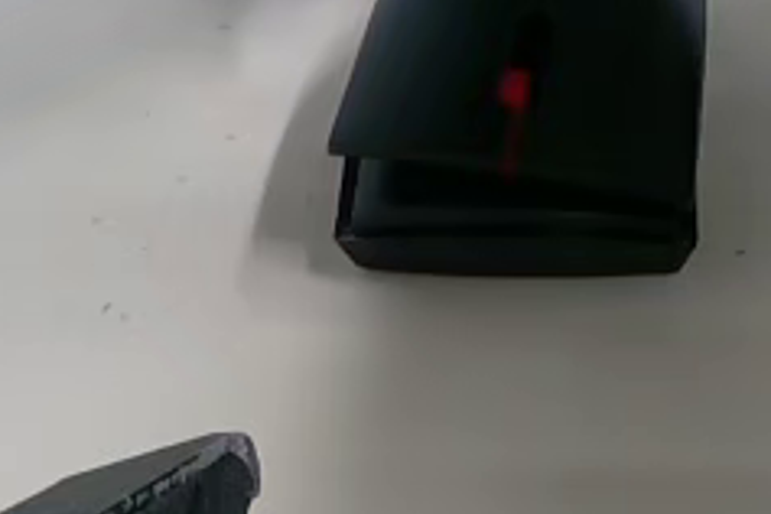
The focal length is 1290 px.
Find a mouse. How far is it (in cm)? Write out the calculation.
Position in the image: (515, 131)
Endpoints: (352, 70), (703, 85)
Size in the image = sqrt((703 - 352)^2 + (85 - 70)^2) = 351 px
Real size ≈ 6.1 cm
Distance = focal length * real size / size in the image = 1290 * 6.1 / 351 = 22.4 cm
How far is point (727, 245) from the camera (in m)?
0.231
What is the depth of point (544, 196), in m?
0.208
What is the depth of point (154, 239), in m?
0.236
